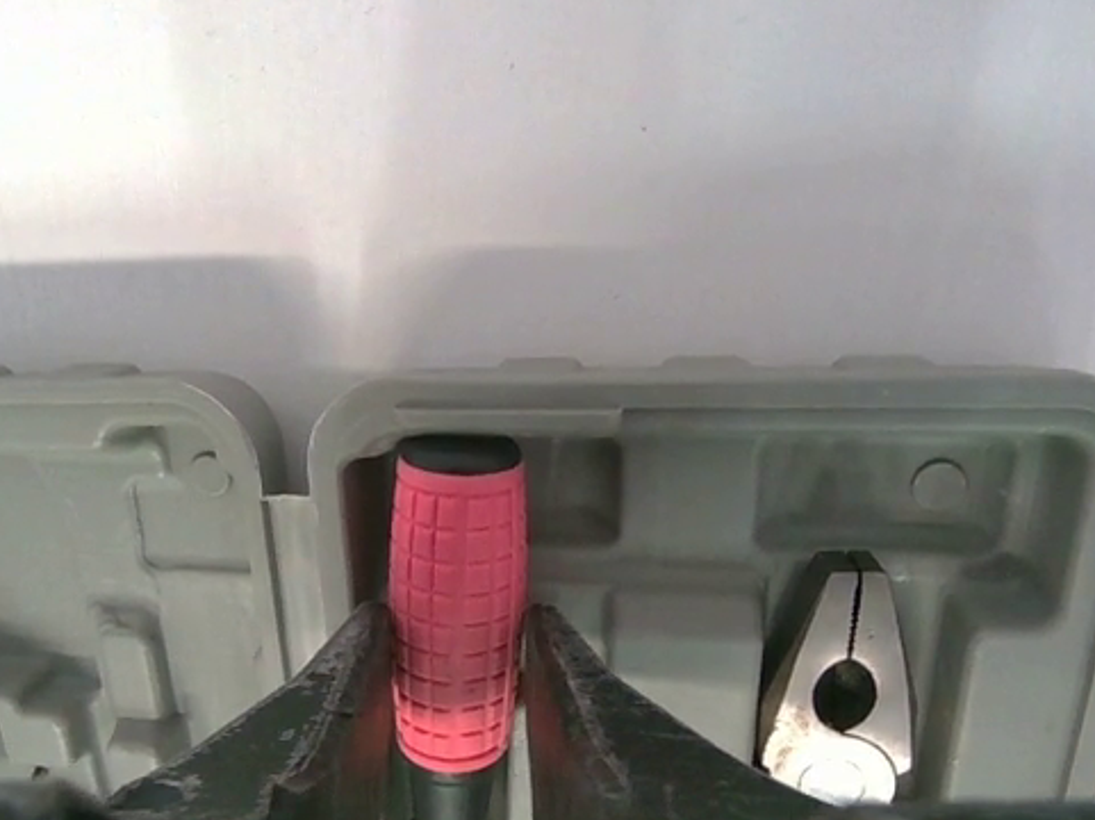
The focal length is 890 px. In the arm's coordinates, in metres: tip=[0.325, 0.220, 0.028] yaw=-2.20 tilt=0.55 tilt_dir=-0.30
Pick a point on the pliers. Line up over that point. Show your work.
Pliers: pixel (841, 700)
Where the gripper would land: (455, 621)
Offset right in the picture ~ 0.064 m
Offset up in the picture ~ -0.009 m
Picture right, in the arm's axes = (cos(yaw), sin(yaw)) = (cos(-2.20), sin(-2.20)) = (-0.589, -0.808)
Picture up, in the arm's axes = (-sin(yaw), cos(yaw)) = (0.808, -0.589)
Move = offset right * picture right + offset up * picture up = 0.064 * (-0.589, -0.808) + (-0.009) * (0.808, -0.589) = (-0.045, -0.046) m
New position = tip + move = (0.325, 0.220) + (-0.045, -0.046) = (0.280, 0.174) m
Distance to move = sqrt((-0.045)**2 + (-0.046)**2) = 0.064 m
Already lined up (within 0.02 m)? 0.064 >= 0.02, so no
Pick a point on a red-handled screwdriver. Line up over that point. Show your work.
Red-handled screwdriver: pixel (456, 556)
Where the gripper would land: (455, 621)
Offset right in the picture ~ 0.002 m
Offset up in the picture ~ 0.018 m
Picture right, in the arm's axes = (cos(yaw), sin(yaw)) = (cos(-2.20), sin(-2.20)) = (-0.589, -0.808)
Picture up, in the arm's axes = (-sin(yaw), cos(yaw)) = (0.808, -0.589)
Move = offset right * picture right + offset up * picture up = 0.002 * (-0.589, -0.808) + 0.018 * (0.808, -0.589) = (0.013, -0.012) m
New position = tip + move = (0.325, 0.220) + (0.013, -0.012) = (0.338, 0.208) m
Distance to move = sqrt(0.013**2 + (-0.012)**2) = 0.018 m
Already lined up (within 0.02 m)? 0.018 < 0.02, so yes
